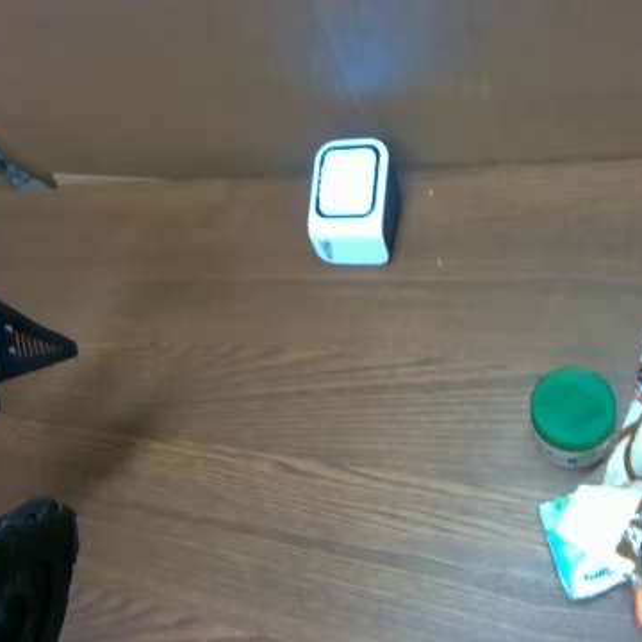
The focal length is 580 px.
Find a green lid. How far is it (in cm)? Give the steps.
Location: (575, 400)
Edges: (532, 409), (616, 409)
Apparent size = 616 - 532 = 84 px
True size ≈ 6.3 cm
Depth = focal length × true size / apparent size = 580 × 6.3 / 84 = 43.5 cm
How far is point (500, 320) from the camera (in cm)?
60.0
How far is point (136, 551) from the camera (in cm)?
60.3
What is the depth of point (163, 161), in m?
0.87
